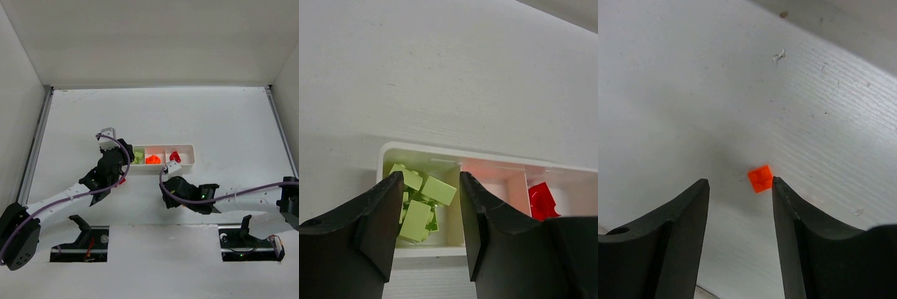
What's the lateral misalignment of the red lego at (x=542, y=201) relative to the jaws? Use centimetres. For the red lego at (x=542, y=201): 13.4 cm to the right.
Going 4 cm along the direction the fingers point: short of the red lego at (x=542, y=201) still? Write 1 for yes and 0 for no. 1
Say whether the white tray at (x=494, y=157) is left of the gripper. Write 1 for yes and 0 for no. 0
Along the tool's pointing axis, how far past the tip is the white tray at (x=494, y=157)? Use centimetres. About 8.0 cm along the axis.
